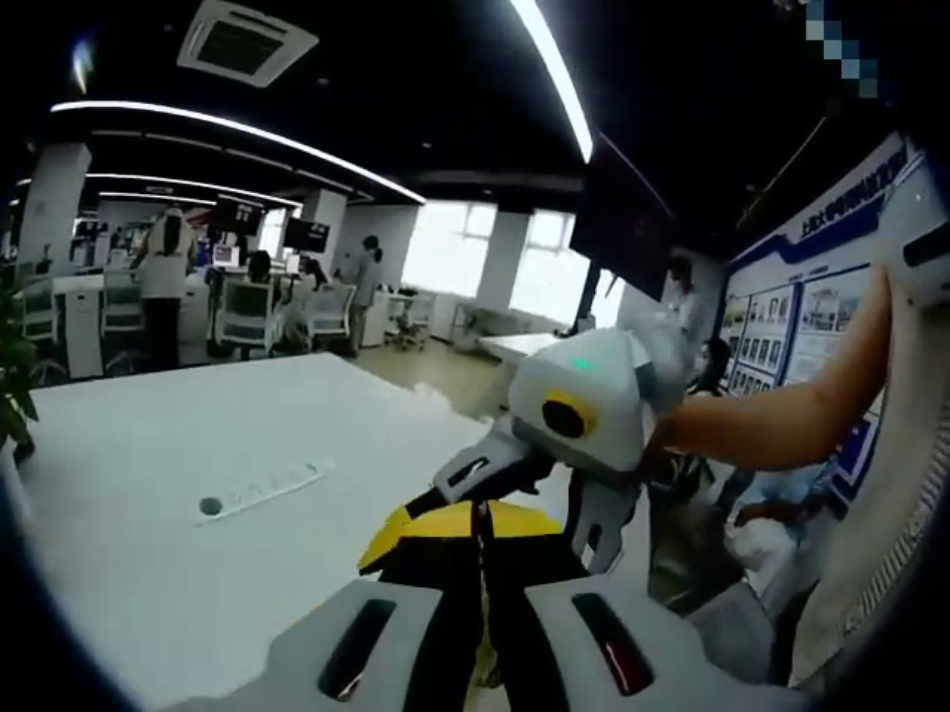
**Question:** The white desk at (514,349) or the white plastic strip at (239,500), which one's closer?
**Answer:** white plastic strip

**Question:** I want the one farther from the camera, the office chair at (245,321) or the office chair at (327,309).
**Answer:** office chair at (327,309)

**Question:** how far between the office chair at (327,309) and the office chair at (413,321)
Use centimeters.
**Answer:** 198.4

